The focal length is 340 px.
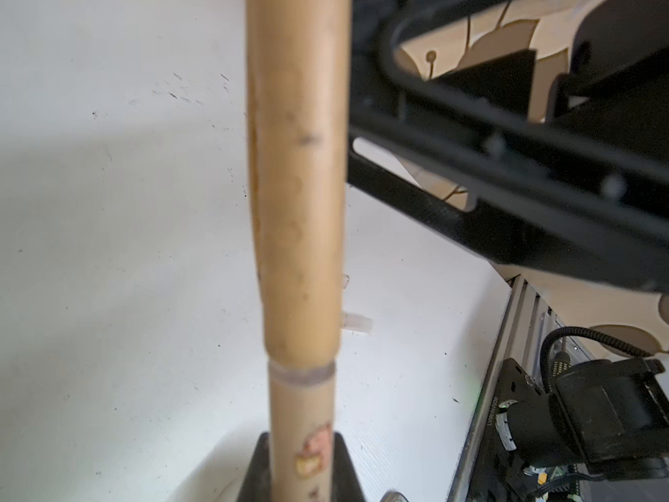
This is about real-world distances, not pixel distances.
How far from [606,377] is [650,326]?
0.362m

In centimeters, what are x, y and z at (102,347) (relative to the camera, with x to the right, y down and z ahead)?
(-16.2, 6.3, 21.8)

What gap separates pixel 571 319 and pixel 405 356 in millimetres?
424

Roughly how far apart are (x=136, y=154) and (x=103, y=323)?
0.165m

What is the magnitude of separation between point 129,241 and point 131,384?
0.110 metres

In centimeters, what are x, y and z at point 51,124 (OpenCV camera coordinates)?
(-25.3, -10.5, 27.9)

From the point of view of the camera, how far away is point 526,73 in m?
0.120

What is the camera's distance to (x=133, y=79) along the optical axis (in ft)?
1.187

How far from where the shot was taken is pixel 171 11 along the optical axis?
0.468 m

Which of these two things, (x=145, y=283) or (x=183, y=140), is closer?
(x=145, y=283)

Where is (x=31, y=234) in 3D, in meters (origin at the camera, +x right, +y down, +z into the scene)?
(-0.224, -0.012, 0.227)

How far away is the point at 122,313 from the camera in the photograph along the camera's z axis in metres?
0.236

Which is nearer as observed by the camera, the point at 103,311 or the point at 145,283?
the point at 103,311

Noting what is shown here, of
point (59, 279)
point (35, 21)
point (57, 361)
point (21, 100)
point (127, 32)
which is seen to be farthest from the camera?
point (127, 32)

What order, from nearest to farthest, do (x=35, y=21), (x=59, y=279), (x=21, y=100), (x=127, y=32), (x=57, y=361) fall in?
(x=57, y=361) < (x=59, y=279) < (x=21, y=100) < (x=35, y=21) < (x=127, y=32)

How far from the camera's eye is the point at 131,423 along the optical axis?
20.6 centimetres

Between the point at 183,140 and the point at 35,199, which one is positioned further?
the point at 183,140

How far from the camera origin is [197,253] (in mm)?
297

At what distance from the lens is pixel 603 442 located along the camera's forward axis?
0.305 meters

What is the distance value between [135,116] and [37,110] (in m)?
0.082

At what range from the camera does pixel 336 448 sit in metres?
0.082

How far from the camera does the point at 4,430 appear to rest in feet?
0.561

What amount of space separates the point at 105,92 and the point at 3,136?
0.357 ft
